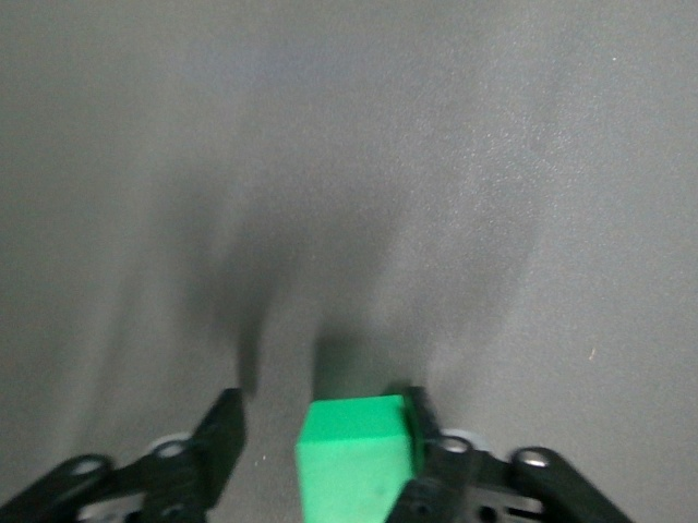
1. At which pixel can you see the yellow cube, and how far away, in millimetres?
This photo doesn't show any yellow cube.
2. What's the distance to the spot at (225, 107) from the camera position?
approximately 159mm
